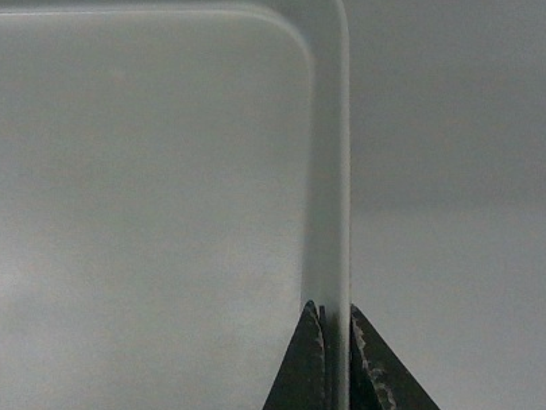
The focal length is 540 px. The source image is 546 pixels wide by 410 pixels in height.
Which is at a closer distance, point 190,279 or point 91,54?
point 190,279

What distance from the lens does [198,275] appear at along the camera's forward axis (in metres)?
0.114

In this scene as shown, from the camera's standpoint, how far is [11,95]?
0.139m

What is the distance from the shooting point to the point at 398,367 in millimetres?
78

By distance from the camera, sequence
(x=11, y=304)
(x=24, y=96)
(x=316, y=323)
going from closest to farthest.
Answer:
(x=316, y=323) → (x=11, y=304) → (x=24, y=96)

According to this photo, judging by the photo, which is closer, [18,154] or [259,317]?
[259,317]

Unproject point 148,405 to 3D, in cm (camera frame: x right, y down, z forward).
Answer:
(-2.3, 3.8, 10.2)

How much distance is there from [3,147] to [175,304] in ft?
0.197

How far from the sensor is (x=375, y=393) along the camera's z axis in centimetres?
7.4

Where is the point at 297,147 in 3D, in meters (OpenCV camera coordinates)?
(0.006, -0.013, 0.123)

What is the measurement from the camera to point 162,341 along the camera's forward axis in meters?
0.107

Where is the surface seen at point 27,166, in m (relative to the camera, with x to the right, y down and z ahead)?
(-0.058, -0.009, 0.126)

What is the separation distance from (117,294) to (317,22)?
0.250ft

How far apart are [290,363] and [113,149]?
7.5cm

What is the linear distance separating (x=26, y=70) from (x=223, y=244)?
0.251 ft

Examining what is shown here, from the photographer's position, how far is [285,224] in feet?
0.379

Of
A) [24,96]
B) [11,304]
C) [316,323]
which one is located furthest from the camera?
[24,96]

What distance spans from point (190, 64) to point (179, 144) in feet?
0.090

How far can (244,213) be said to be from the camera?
0.119 meters

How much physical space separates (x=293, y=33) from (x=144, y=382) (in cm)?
8.9

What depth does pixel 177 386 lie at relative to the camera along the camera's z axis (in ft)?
0.337

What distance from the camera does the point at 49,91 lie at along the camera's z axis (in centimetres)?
13.9
